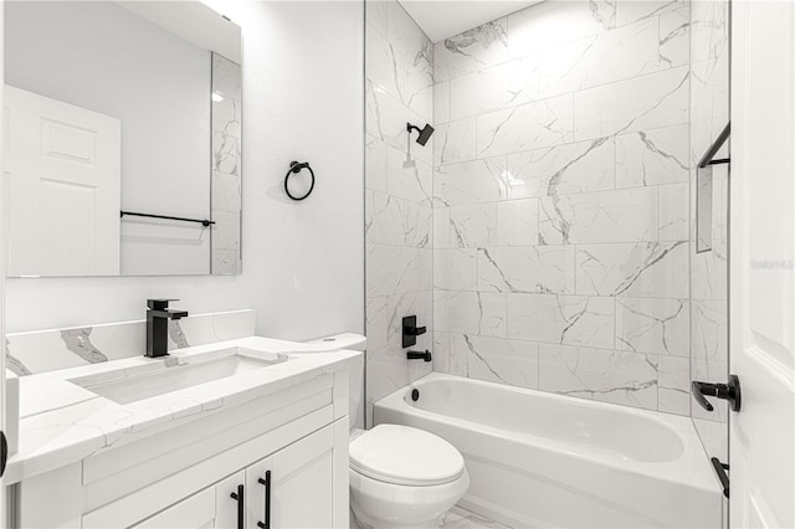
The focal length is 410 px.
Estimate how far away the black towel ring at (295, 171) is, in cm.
172.2
